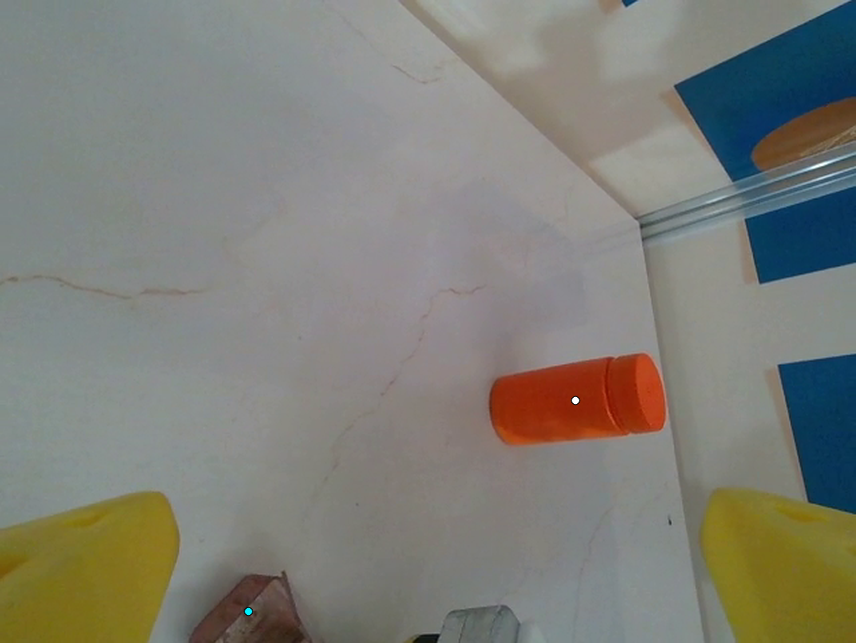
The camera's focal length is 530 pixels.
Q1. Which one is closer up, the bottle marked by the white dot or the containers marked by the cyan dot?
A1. The containers

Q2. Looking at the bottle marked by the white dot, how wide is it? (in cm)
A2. ~4.9 cm

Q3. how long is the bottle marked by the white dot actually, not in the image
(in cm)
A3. ~11.6 cm

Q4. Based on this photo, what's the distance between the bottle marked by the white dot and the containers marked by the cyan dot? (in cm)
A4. ~22.6 cm

